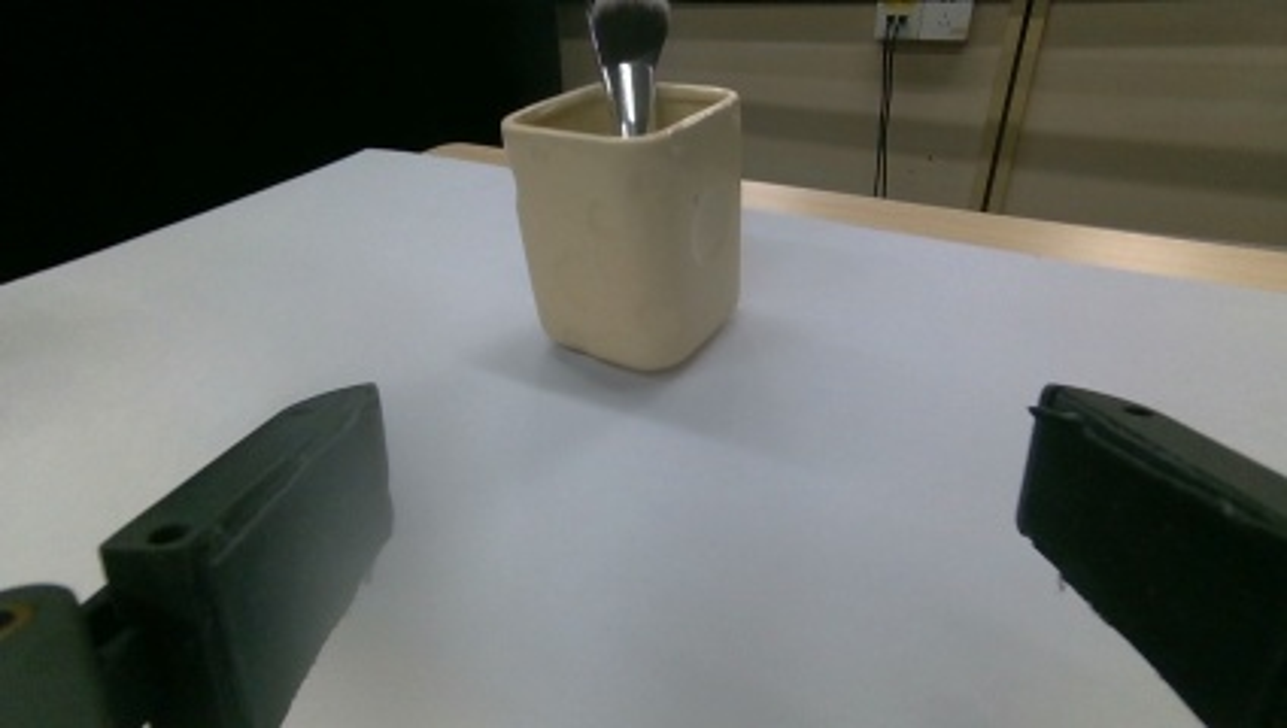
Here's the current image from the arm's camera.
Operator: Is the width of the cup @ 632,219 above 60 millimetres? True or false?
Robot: true
